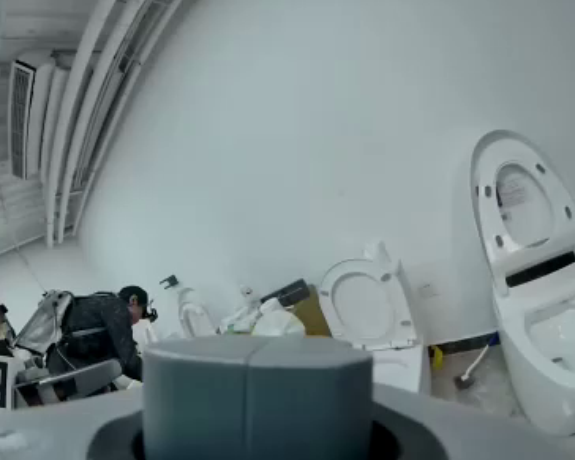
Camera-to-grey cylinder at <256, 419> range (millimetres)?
49 millimetres
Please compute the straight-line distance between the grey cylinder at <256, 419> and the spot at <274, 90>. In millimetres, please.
1362 millimetres
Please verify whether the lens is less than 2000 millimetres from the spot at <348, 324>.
Yes
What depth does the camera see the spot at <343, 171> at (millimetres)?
1140 millimetres
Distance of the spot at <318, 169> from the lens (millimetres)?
1192 millimetres
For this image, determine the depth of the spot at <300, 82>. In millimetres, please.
1097 millimetres
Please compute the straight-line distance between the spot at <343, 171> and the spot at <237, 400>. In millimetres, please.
1172 millimetres
